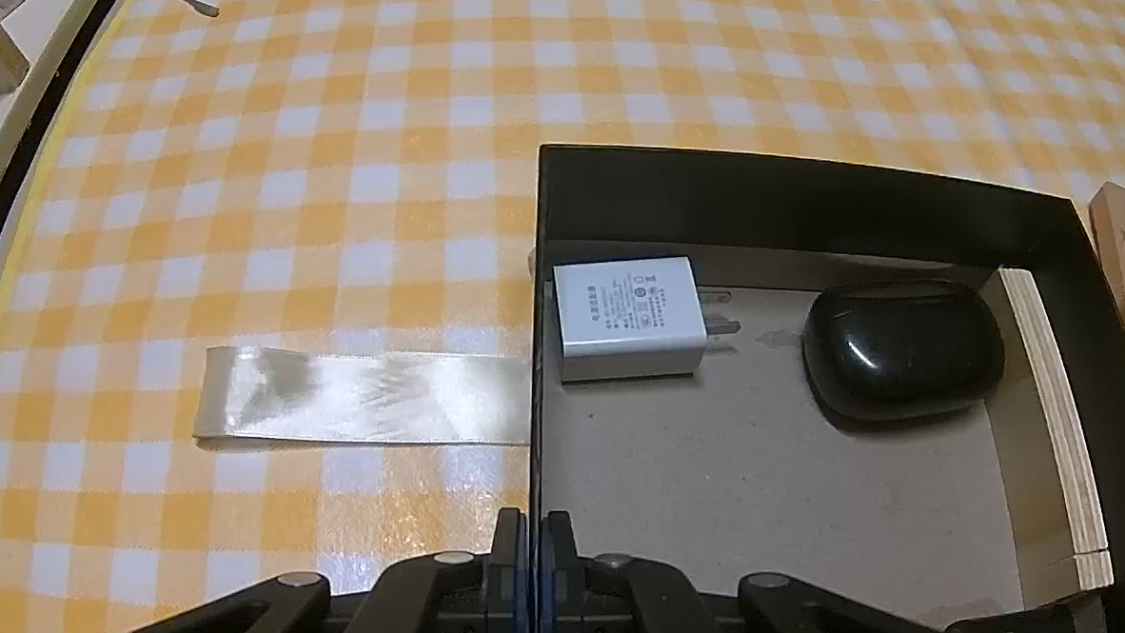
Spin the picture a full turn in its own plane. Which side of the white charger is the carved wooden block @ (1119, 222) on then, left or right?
right
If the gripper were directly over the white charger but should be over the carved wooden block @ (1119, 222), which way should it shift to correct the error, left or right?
right
